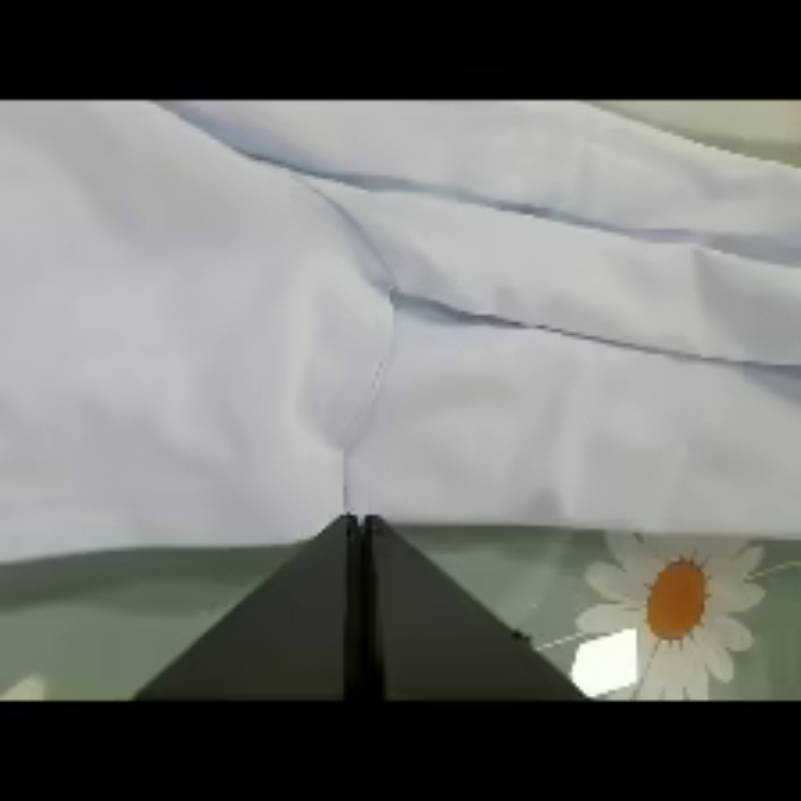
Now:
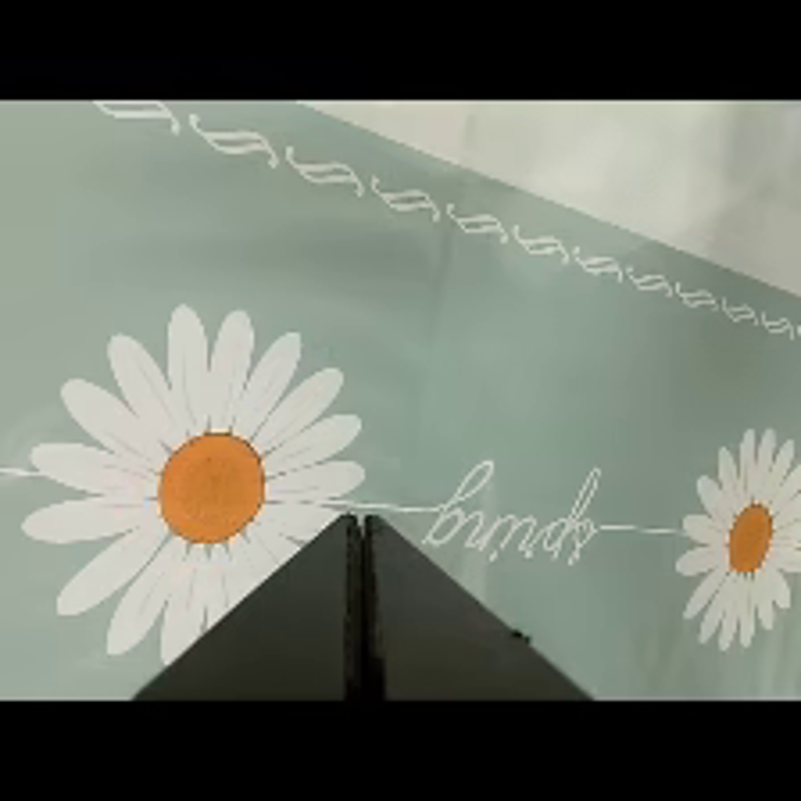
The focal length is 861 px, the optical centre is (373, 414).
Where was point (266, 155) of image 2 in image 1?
out of view
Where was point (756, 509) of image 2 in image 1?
[677, 567]
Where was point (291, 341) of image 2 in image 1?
out of view
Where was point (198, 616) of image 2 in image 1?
out of view
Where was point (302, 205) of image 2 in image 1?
out of view
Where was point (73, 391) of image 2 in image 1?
out of view
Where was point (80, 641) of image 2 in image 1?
out of view
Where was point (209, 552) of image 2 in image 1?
out of view
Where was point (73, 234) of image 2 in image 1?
out of view
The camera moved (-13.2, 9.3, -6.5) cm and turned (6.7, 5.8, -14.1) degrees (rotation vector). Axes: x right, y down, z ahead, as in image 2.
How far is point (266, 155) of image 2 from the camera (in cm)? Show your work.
In image 1: out of view, so can't triangulate
Depth by eye ≈ 28.4 cm
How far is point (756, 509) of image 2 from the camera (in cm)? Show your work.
In image 1: (677, 567)
Lens distortion: small
Without the rotation = (677, 567) rotated by (-6.7, -5.8, 14.1) degrees = (533, 727)
Shift in x = 533 − 756 = -223 px
Pixels from centre = 533 − 373 = 160 px
Depth = (focal length × move right − pixels from centre × move ahead) ÷ shift = (861 × (-13.2) − 160 × (-6.5)) ÷ (-223) = (-11365.2 − (-1040)) ÷ (-223) = -10325.2 ÷ (-223) = 46.3 cm
